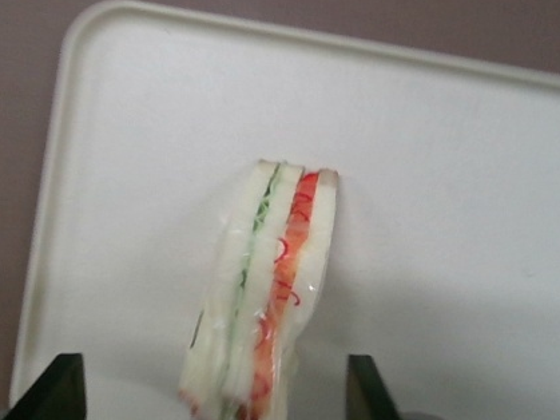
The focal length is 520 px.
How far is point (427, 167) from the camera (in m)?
0.288
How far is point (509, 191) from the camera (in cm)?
28.6
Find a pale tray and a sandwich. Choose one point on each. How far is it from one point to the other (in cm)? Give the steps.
Pale tray: pixel (495, 209), depth ≈ 28.7 cm
Sandwich: pixel (259, 296), depth ≈ 23.2 cm
Offset across the image ≈ 13.6 cm
Depth offset = 28.7 - 23.2 = 5.5 cm
Straight-line distance = √(offset across the image² + depth offset²) = √(13.6² + 5.5²) = 14.7 cm
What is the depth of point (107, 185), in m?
0.299
